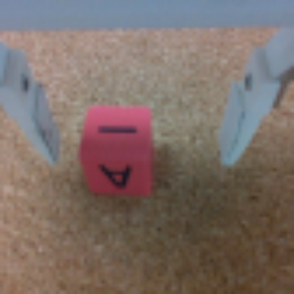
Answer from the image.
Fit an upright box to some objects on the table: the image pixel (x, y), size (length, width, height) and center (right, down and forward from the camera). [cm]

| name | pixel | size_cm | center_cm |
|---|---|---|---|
| red cube block | [117, 148] | [3.6, 3.6, 3.6] | [-1.3, 0.3, 20.1] |

